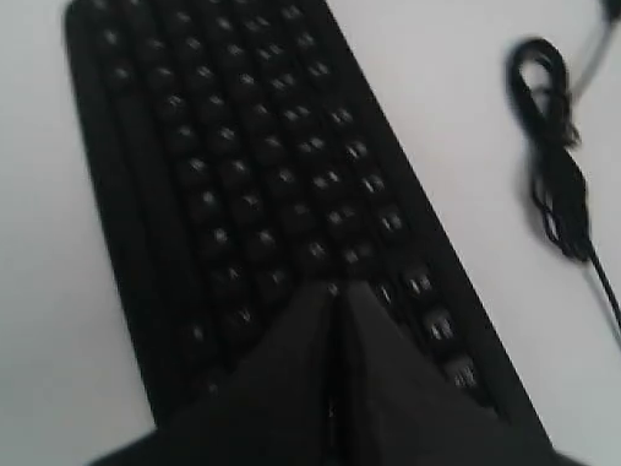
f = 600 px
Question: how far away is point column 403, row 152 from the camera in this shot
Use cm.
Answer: 27.5

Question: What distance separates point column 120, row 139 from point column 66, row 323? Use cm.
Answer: 9.1

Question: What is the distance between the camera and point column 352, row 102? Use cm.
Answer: 28.8

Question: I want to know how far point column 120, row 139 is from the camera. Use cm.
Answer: 30.2

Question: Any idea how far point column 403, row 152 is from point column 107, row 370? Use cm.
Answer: 16.4

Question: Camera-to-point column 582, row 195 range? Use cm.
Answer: 27.2

